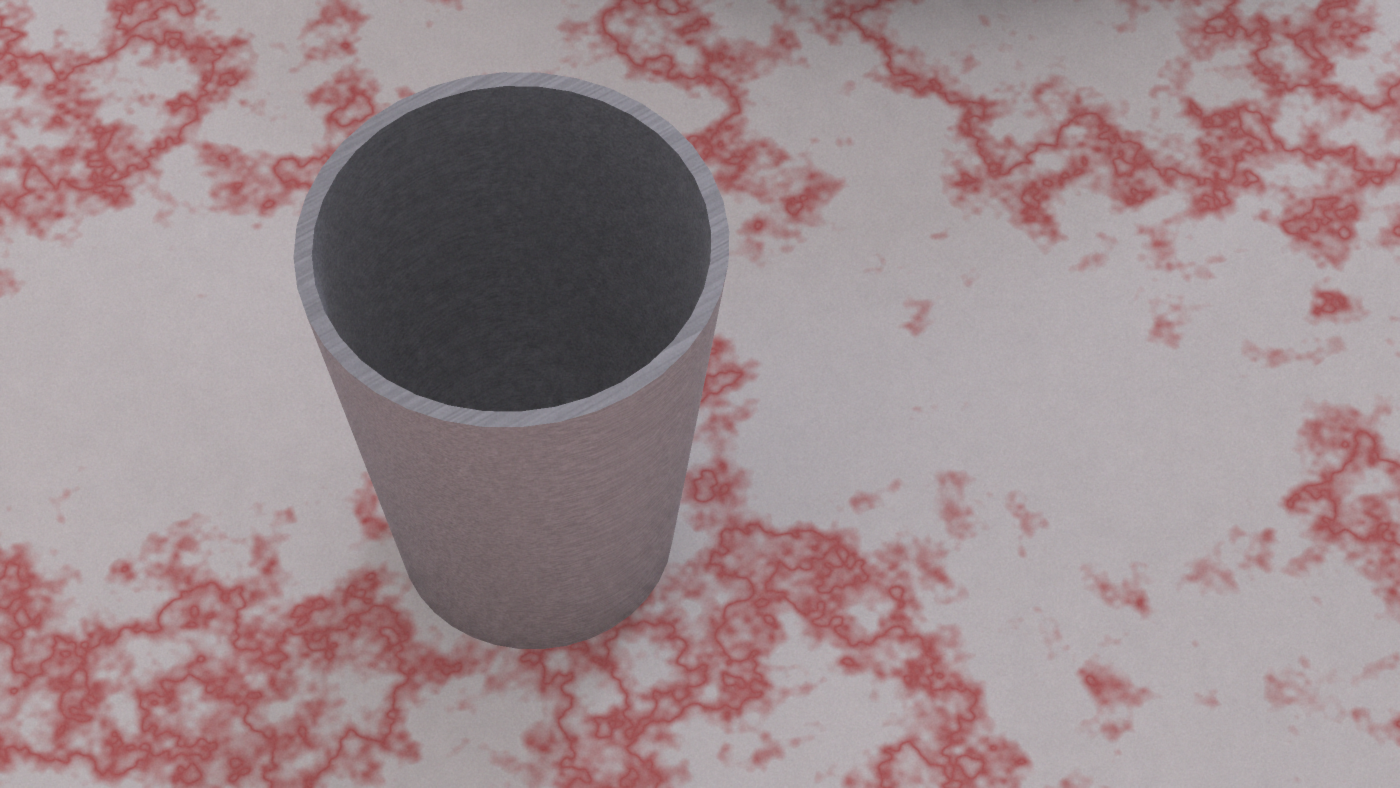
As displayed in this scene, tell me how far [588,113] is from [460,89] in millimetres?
22

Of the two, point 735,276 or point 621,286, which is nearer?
point 621,286

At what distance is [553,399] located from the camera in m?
0.724

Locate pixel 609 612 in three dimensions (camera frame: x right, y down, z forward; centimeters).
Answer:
(-1.6, 3.9, 70.1)

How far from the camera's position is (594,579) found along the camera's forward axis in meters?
0.684

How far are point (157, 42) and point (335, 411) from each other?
98 mm

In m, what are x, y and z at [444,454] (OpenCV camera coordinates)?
(-0.042, 0.010, 0.637)

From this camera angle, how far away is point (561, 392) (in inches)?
28.44

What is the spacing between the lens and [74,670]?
2.312 ft

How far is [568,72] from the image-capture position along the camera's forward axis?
2.554 ft

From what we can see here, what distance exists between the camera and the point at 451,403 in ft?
2.351

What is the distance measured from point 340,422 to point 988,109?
145 mm

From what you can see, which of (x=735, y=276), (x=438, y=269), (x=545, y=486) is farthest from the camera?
(x=735, y=276)

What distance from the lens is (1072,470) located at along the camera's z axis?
726 millimetres

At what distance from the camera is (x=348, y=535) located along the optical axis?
72.0 cm

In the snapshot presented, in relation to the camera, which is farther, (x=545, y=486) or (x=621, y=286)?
(x=621, y=286)

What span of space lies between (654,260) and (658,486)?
40mm

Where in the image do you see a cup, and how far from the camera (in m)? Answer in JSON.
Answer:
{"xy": [518, 309], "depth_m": 0.705}
